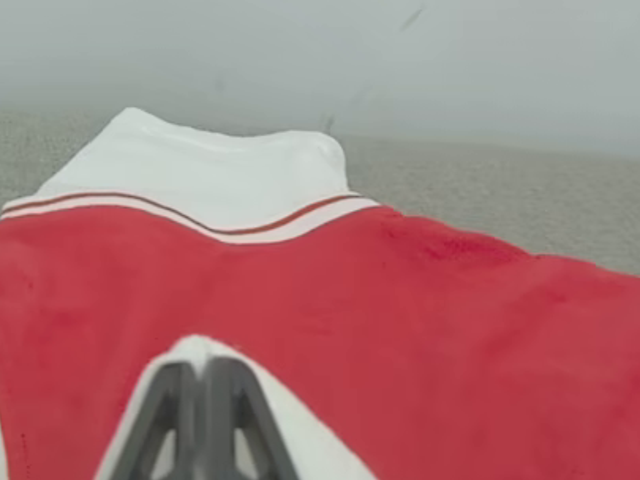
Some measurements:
- Distance to point [515, 57] exceeds distance to point [574, 240] by how much?
1. 11.9 centimeters 2. 35.1 centimeters 3. 7.0 centimeters 4. 20.5 centimeters
- 4
- how far away is point [244, 212] from the camera in this shot
1. 3.2 centimeters 2. 31.6 centimeters 3. 6.8 centimeters 4. 14.7 centimeters
- 2
- Compute the depth difference, point [626, 267] minus point [512, 417].
1. 9.8 centimeters 2. 3.7 centimeters 3. 6.0 centimeters
- 1
- Work out which of point [525, 436] and point [154, 65] is closer to the camera.
1. point [154, 65] 2. point [525, 436]
- 2
- Point [515, 57] to point [525, 436], how far?
1. 37.4 centimeters 2. 63.8 centimeters
- 1
